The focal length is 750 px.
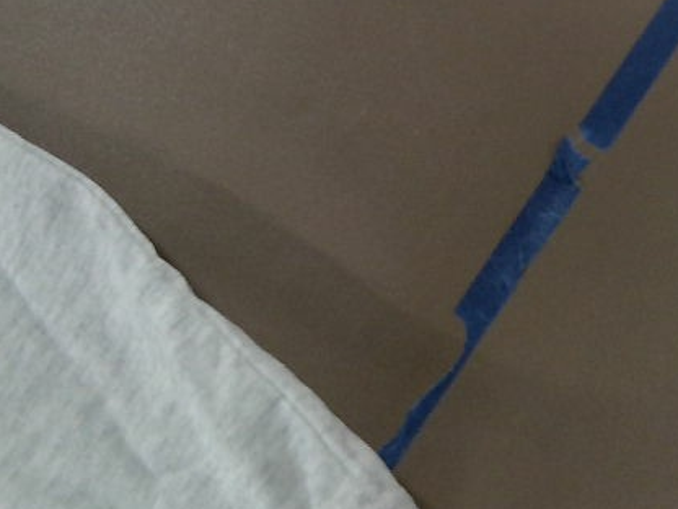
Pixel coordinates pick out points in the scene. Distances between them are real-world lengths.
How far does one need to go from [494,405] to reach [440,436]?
16 millimetres

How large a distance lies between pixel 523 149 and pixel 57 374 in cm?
14.1

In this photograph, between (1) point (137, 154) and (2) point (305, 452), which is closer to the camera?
(2) point (305, 452)

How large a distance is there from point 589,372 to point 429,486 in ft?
0.17

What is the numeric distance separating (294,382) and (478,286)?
5.5 centimetres

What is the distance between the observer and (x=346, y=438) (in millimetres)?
188

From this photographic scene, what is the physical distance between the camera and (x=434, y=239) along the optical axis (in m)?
0.21

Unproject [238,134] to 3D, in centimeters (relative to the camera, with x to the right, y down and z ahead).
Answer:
(-2.8, -3.4, 21.2)

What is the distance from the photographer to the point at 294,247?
0.681ft

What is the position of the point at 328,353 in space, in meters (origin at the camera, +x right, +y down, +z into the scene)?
(-0.003, 0.026, 0.204)

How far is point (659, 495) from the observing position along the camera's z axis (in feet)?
0.64

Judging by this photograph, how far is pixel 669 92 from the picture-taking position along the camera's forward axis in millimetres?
207

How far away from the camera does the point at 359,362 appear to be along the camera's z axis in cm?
20.3

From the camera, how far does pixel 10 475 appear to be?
20.3 centimetres

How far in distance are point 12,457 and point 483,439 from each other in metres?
0.12

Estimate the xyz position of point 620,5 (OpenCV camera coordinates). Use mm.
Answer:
(80, -70, 210)

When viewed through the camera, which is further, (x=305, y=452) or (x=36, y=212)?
(x=36, y=212)

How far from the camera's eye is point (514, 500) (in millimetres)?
197

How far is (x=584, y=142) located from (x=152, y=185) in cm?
12.1

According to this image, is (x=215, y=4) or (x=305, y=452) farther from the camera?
(x=215, y=4)

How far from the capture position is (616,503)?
196 mm
